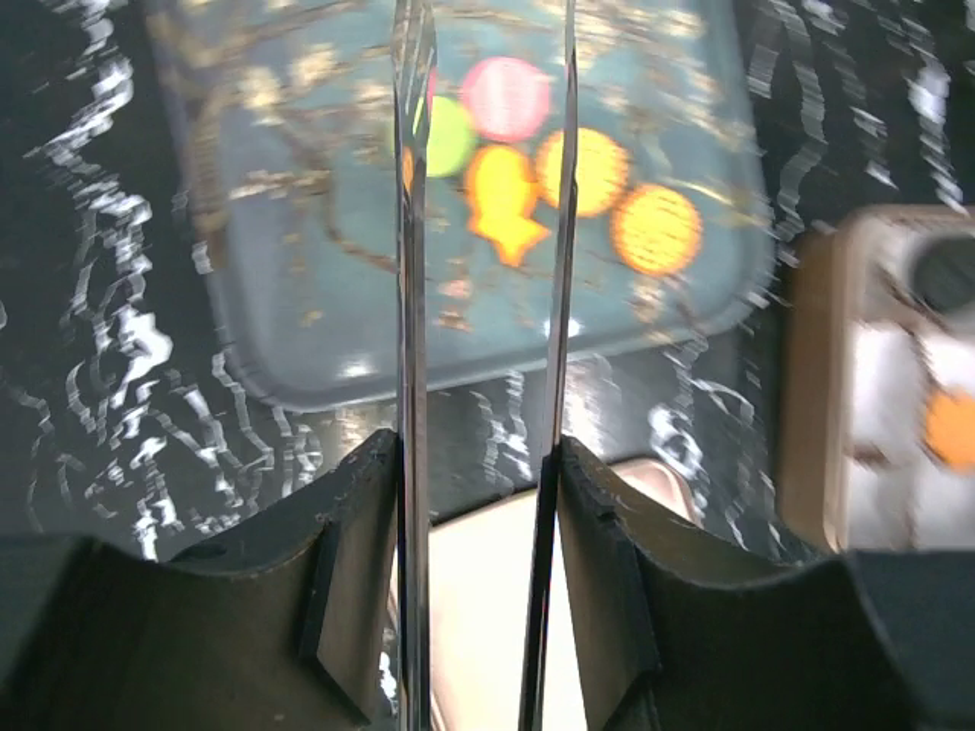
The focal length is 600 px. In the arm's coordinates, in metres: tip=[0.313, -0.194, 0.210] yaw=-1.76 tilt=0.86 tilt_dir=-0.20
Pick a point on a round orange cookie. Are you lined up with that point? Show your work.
Round orange cookie: pixel (655, 221)
Going straight down, the gripper lands at: (480, 400)
Error right in the image ≈ 0.096 m
Error up in the image ≈ 0.101 m
Image right, in the arm's axes = (cos(yaw), sin(yaw)) = (cos(-1.76), sin(-1.76)) = (-0.188, -0.982)
Image up, in the arm's axes = (-sin(yaw), cos(yaw)) = (0.982, -0.188)
Move = error right * image right + error up * image up = 0.096 * (-0.188, -0.982) + 0.101 * (0.982, -0.188) = (0.081, -0.113) m
New position = tip + move = (0.313, -0.194) + (0.081, -0.113) = (0.394, -0.307) m
Distance to move = sqrt(0.081^2 + (-0.113)^2) = 0.139 m
Lined up (within 0.02 m)? 0.139 >= 0.02, so no
